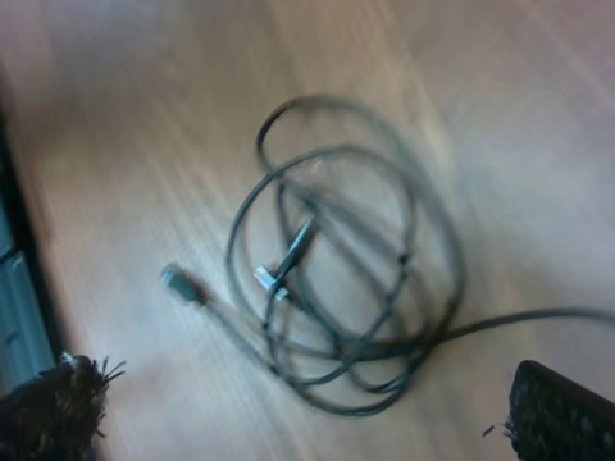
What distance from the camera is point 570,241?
0.787 feet

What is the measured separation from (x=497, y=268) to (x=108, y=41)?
37.7 cm

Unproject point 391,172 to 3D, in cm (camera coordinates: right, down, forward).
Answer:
(5.7, -3.9, 27.9)

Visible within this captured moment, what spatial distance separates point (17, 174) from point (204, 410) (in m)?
0.30

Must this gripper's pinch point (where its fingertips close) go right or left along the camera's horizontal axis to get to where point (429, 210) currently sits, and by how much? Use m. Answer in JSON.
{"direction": "right", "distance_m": 0.079}

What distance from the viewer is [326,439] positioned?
29.6cm

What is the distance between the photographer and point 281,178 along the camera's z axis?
310 mm

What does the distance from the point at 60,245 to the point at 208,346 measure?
185mm

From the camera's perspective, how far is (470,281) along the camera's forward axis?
0.26 meters

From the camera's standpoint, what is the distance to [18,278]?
386 millimetres

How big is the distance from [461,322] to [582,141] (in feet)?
0.42

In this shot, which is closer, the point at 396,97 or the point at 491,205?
the point at 491,205

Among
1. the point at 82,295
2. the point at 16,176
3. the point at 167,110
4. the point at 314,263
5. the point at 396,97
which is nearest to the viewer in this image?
the point at 396,97

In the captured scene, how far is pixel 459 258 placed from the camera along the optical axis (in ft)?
0.86

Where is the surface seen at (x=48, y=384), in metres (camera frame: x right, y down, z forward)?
(-0.049, 0.029, 0.078)

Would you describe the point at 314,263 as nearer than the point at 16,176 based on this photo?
Yes

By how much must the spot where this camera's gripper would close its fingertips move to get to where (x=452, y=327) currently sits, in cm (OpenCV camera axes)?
(9.2, 2.7, 16.9)

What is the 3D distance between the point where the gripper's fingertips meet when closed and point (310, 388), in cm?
22.1

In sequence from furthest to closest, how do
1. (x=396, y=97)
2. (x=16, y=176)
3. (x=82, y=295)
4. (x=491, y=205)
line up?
(x=16, y=176) → (x=82, y=295) → (x=396, y=97) → (x=491, y=205)

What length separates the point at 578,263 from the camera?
238mm

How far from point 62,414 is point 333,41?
0.929 ft

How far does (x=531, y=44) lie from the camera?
9.78 inches

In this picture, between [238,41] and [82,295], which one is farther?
[82,295]

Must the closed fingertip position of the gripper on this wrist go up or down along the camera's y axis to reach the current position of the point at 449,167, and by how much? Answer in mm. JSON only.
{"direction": "up", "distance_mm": 75}

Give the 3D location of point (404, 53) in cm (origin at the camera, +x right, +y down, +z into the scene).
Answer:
(6.5, -11.9, 27.7)

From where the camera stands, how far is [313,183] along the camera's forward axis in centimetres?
30.0

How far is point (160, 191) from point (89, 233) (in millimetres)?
90
